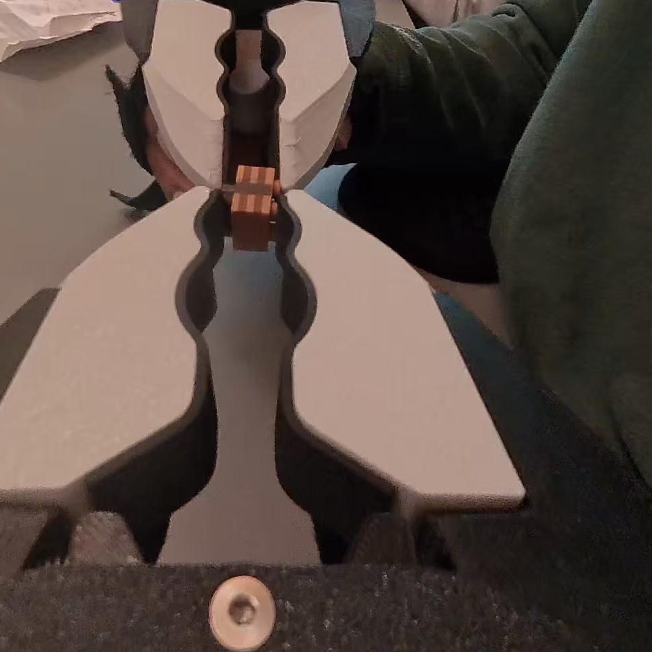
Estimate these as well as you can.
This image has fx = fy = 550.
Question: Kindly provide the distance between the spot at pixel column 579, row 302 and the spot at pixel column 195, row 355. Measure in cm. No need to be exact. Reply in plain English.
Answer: The estimated distance from the spot at pixel column 195, row 355 to the spot at pixel column 579, row 302 is 23 centimetres.

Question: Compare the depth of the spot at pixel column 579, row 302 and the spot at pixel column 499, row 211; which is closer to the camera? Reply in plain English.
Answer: The spot at pixel column 579, row 302 and the spot at pixel column 499, row 211 differ in depth, and the closer of them is the spot at pixel column 579, row 302.

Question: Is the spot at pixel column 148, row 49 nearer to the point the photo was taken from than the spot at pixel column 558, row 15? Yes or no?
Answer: yes

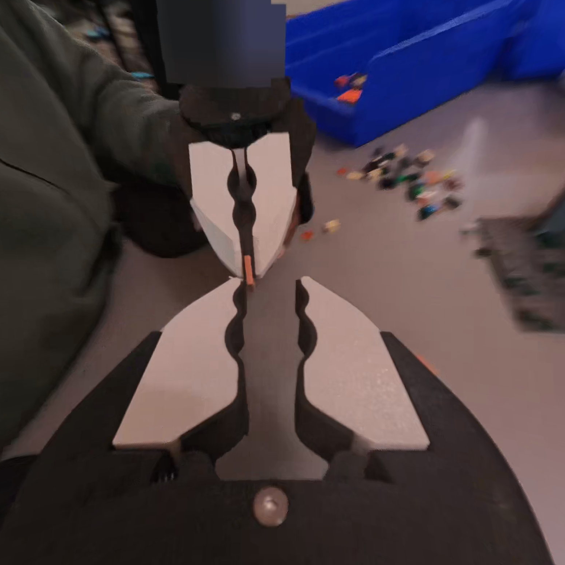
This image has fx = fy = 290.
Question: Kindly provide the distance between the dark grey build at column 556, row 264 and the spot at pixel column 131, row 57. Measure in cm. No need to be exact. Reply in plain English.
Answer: The estimated distance from the spot at pixel column 131, row 57 to the dark grey build at column 556, row 264 is 407 centimetres.

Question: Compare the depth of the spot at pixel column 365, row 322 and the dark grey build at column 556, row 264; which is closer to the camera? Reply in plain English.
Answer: The spot at pixel column 365, row 322 and the dark grey build at column 556, row 264 differ in depth, and the closer of them is the spot at pixel column 365, row 322.

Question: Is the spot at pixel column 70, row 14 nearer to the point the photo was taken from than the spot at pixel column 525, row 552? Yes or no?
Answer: no

